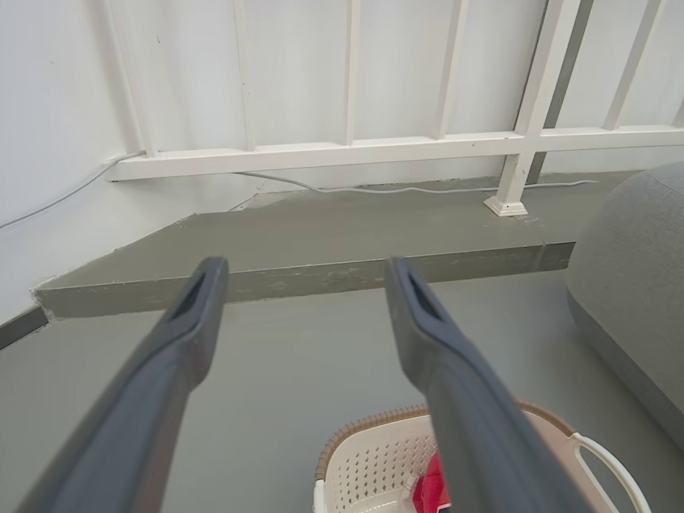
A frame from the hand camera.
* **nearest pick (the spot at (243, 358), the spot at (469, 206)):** spot at (243, 358)
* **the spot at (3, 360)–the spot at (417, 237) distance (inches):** 32.0
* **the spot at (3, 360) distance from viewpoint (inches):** 24.1
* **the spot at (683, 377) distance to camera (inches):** 19.9
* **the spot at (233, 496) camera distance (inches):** 19.1
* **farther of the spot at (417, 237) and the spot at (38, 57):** spot at (417, 237)
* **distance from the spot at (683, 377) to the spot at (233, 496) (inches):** 22.1
